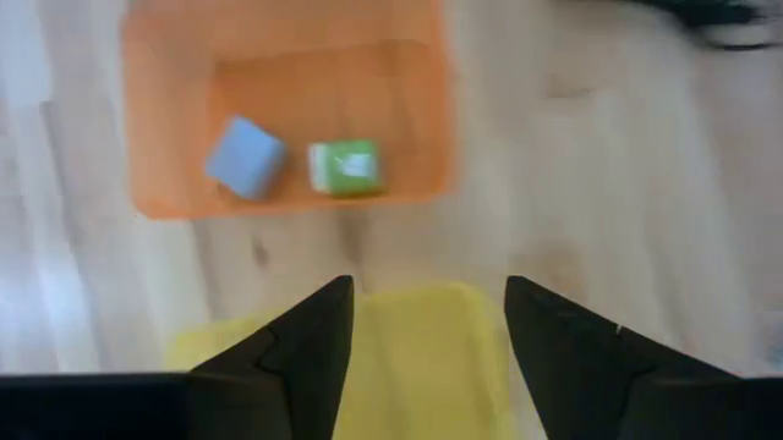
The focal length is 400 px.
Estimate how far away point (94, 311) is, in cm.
30.1
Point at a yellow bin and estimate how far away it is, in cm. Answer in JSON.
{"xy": [416, 348], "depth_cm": 26.8}
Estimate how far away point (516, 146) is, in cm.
26.1
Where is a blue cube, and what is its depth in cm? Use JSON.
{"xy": [245, 158], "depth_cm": 25.9}
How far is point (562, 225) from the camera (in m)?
0.258
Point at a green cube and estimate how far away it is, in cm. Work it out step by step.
Position in the image: (345, 168)
Edge pixels: (309, 171), (380, 165)
Size in pixels = sqrt((380 - 309)^2 + (171 - 165)^2) = 71 px
Physical size: about 4.4 cm
Distance = focal length * physical size / size in pixels = 400 * 4.4 / 71 = 24.8 cm
